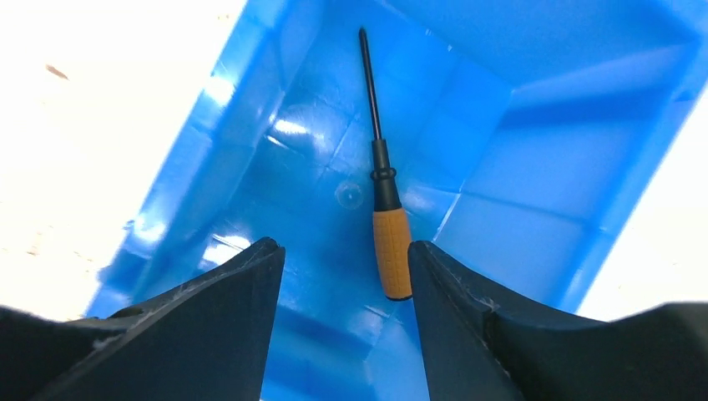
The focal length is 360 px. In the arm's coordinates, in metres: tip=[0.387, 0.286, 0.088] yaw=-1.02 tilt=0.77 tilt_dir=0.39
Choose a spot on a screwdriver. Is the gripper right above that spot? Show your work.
Screwdriver: at (381, 170)
Where the gripper would land: (326, 215)
Error right in the image ≈ 0.033 m
Error up in the image ≈ 0.028 m
Image right, in the arm's axes = (cos(yaw), sin(yaw)) = (cos(-1.02), sin(-1.02)) = (0.523, -0.852)
Image up, in the arm's axes = (-sin(yaw), cos(yaw)) = (0.852, 0.523)
Move = error right * image right + error up * image up = 0.033 * (0.523, -0.852) + 0.028 * (0.852, 0.523) = (0.041, -0.013) m
Goal = tip + move = (0.387, 0.286) + (0.041, -0.013) = (0.428, 0.273) m
Length of the move = sqrt(0.041^2 + (-0.013)^2) = 0.043 m
Lined up (within 0.02 m)? 0.043 >= 0.02, so no
